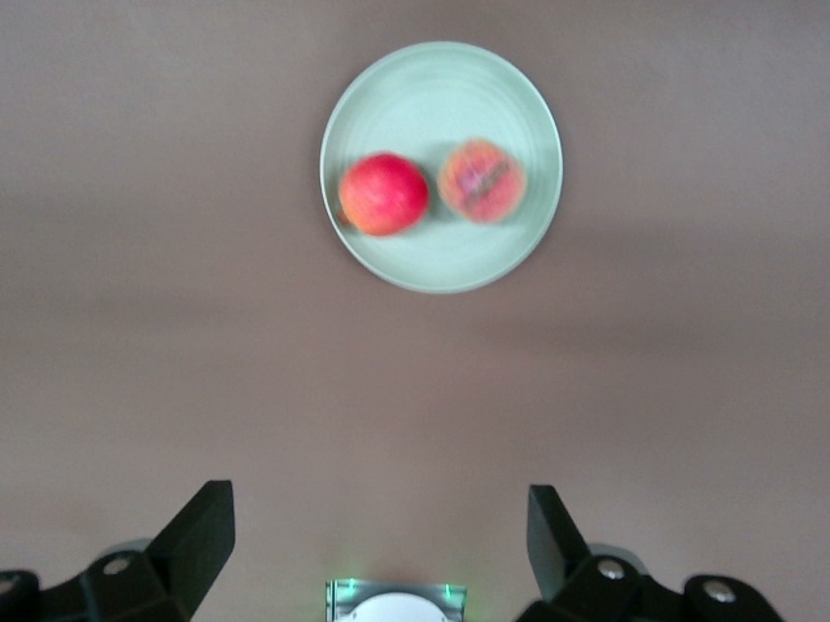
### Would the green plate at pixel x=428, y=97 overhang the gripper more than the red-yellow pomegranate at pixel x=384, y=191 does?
yes

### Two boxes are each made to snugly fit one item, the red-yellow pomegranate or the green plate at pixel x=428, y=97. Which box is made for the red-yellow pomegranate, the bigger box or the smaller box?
the smaller box

